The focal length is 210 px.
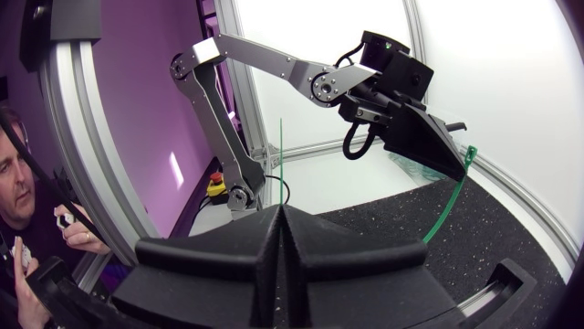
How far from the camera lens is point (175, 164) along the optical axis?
1.928m

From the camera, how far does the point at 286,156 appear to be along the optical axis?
0.806m

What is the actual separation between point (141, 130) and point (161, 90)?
57.3cm

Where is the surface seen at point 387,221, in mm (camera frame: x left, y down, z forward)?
(-228, 148, 399)

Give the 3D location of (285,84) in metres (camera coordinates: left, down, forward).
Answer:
(-0.006, -0.256, 0.735)

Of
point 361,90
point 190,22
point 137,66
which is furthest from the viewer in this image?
point 190,22

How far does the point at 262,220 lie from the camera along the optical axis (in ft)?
0.246

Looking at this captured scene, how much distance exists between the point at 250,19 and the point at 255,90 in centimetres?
27.3

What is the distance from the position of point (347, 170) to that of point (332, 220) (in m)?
0.252

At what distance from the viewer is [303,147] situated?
815 mm

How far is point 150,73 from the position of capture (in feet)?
5.381

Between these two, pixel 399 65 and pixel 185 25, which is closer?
pixel 399 65

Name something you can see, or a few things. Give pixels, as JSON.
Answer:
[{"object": "strap", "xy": [446, 206]}]

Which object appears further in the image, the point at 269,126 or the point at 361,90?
the point at 269,126

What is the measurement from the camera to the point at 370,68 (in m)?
0.227

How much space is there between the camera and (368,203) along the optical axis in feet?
1.544

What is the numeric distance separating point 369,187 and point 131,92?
6.032 feet

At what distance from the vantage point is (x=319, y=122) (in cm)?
79.6
